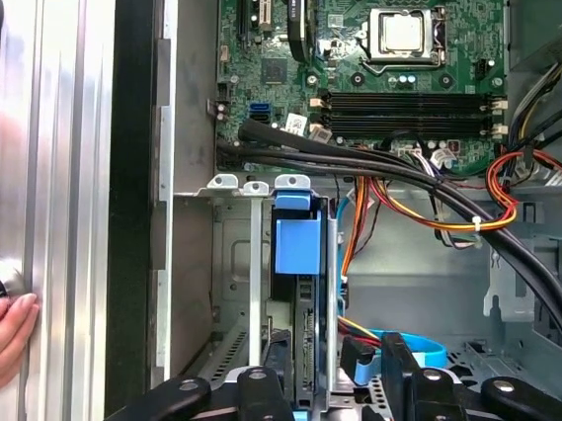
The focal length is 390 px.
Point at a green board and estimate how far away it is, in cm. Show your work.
Position in the image: (249, 67)
Edge pixels: (218, 44), (503, 41)
Apparent size = sqrt((503 - 218)^2 + (44 - 41)^2) = 285 px
Physical size: about 24.7 cm
Depth = focal length * physical size / apparent size = 390 * 24.7 / 285 = 33.8 cm
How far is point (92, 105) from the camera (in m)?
0.352
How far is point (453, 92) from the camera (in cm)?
33.3
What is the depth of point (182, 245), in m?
0.264
